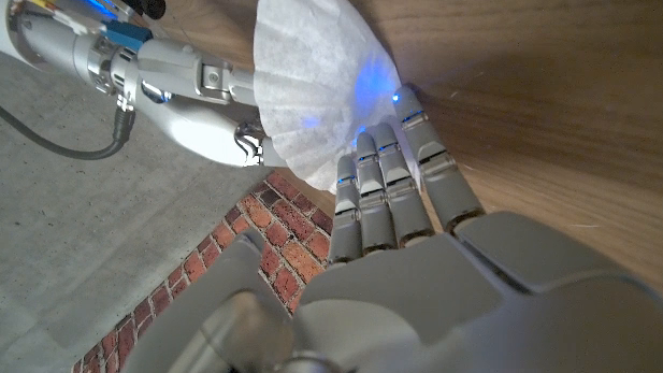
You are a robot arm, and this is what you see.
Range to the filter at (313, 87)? 147mm.
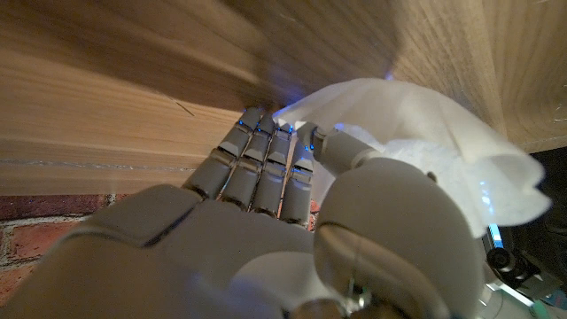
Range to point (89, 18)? 78mm.
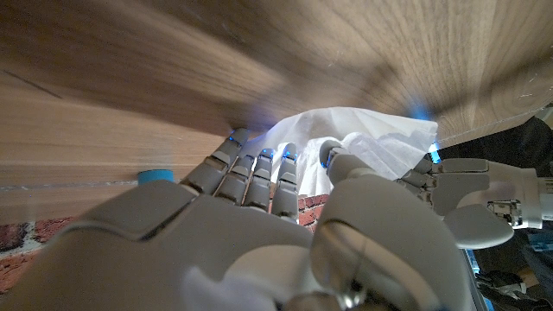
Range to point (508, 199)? 234mm.
